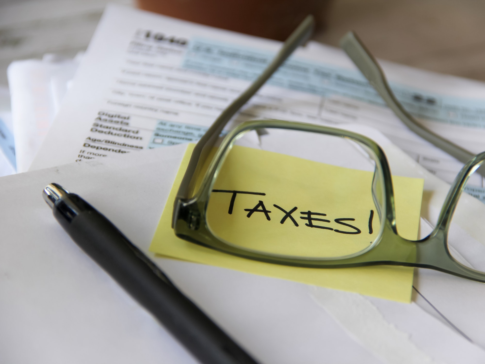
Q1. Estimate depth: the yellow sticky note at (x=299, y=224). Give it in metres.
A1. Around 0.148 metres.

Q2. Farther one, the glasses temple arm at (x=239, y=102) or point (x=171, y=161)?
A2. The glasses temple arm at (x=239, y=102).

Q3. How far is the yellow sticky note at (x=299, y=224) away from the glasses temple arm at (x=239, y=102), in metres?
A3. Around 0.057 metres.

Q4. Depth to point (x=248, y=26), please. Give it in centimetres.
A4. Around 23.2 centimetres.

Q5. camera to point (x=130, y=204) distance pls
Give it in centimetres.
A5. Around 14.5 centimetres.

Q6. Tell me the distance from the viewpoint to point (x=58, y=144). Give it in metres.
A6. Around 0.164 metres.

